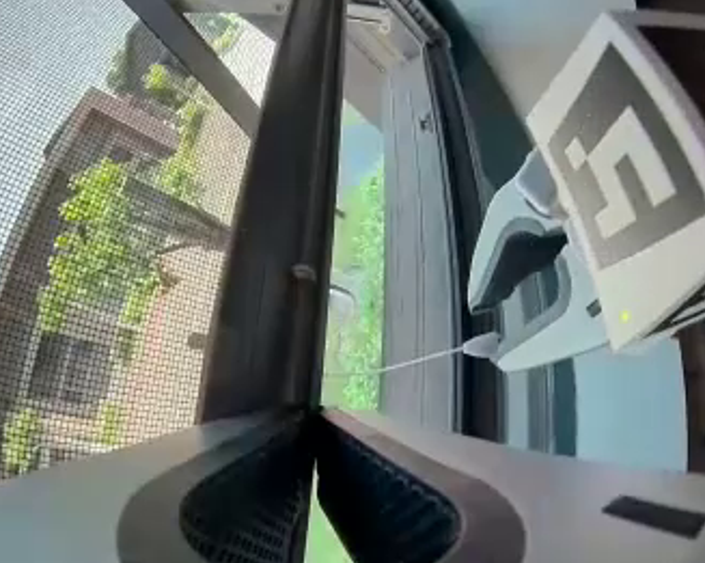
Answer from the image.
Operator: The point at (233, 404) vs the point at (451, 11), which is nearer the lens?
Robot: the point at (233, 404)
Operator: What distance is the bar seen at (292, 201) from the camera at? Measure in inches.
Robot: 4.8 inches
Operator: Give me the range from the camera to the point at (421, 367). Measure in inches.
Robot: 11.1 inches
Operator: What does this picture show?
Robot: A gripper's jaws are at a dark window frame, with a mesh screen and a leafy building outside on the left and another pale gripper-like device with a black-and-white square pattern on the right.
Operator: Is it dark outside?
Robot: No, it's daylight.
Operator: How much distance separates the camera from the point at (606, 354)? Measure in inches.
Robot: 30.2 inches
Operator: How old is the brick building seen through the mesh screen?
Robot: The photo doesn't show how old the building is.
